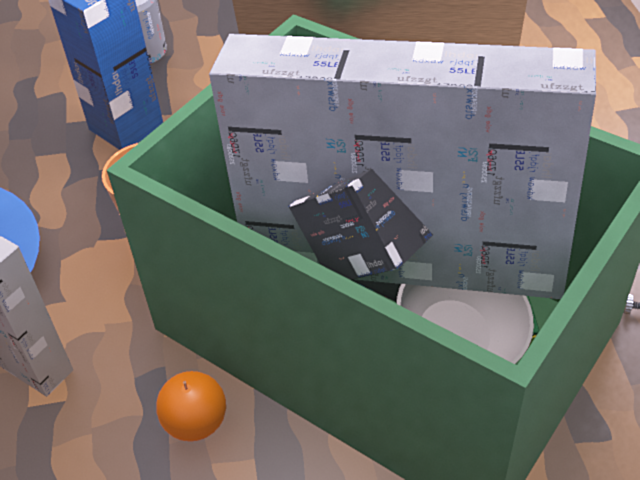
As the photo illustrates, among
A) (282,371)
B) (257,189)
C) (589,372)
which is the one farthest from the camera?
(589,372)

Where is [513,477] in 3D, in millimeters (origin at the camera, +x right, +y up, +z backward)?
(152, -187, -711)

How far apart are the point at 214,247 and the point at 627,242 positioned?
0.32 meters

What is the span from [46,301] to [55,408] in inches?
5.27

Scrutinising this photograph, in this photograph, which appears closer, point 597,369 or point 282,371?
point 282,371

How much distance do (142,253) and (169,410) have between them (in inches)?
5.54

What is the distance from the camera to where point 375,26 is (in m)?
1.01

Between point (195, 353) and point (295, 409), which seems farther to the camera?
point (195, 353)

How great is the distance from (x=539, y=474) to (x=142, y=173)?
1.405ft

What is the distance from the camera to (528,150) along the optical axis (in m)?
0.63

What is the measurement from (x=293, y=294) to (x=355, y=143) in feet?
0.41

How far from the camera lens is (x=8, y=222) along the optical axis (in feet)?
3.28

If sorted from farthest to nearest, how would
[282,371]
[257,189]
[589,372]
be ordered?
[589,372]
[282,371]
[257,189]

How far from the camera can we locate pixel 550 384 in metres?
0.67

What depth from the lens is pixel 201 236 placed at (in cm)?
71.9

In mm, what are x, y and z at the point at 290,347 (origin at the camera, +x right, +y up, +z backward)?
(-25, -89, -752)

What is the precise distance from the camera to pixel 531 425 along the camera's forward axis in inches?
26.63

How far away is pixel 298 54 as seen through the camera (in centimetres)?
64.5

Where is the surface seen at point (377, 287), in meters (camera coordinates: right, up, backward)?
(0.055, -0.046, -0.866)

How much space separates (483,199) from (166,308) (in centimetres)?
34.0

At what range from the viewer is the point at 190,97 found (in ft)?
3.78

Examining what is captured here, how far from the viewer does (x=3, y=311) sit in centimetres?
76.0
